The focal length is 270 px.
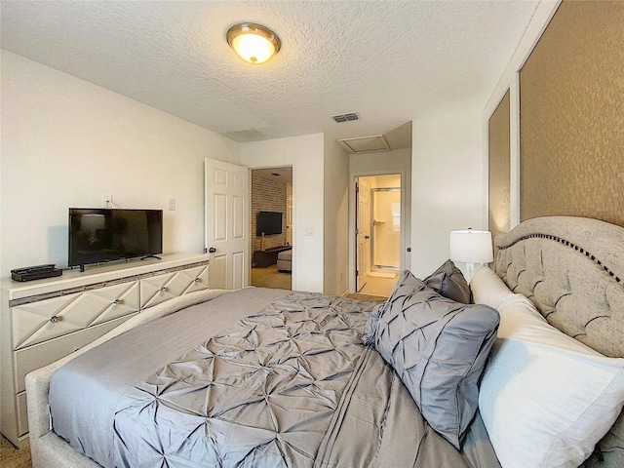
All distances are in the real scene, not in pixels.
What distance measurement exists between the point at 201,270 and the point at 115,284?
916 millimetres

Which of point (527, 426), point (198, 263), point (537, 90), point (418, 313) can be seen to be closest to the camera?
point (527, 426)

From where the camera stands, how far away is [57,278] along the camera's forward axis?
1912mm

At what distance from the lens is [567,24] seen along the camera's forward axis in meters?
1.23

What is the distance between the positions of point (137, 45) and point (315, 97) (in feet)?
4.86

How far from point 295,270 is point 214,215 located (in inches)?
53.4

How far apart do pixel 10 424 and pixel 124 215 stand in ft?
5.21

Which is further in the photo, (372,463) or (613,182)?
(613,182)

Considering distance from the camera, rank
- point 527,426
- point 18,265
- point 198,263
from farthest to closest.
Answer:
point 198,263 > point 18,265 > point 527,426

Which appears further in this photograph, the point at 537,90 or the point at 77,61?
the point at 77,61

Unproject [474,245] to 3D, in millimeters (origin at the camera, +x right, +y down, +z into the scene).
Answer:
(1248, 86, 2102)

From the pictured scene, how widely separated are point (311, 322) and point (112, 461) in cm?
101

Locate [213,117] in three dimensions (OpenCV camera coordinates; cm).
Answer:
(-118, -139, 325)

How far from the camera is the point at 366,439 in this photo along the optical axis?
2.65ft

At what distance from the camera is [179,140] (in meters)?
3.31

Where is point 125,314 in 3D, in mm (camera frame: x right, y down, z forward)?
(-1514, 652, 2217)

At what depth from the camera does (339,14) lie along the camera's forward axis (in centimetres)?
162

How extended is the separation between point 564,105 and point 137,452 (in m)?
2.20

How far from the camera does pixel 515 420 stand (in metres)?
0.70

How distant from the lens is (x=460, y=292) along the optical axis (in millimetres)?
1305

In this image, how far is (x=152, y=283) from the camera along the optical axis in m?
2.44

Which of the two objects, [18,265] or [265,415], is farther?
[18,265]

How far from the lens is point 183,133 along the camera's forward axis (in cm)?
336
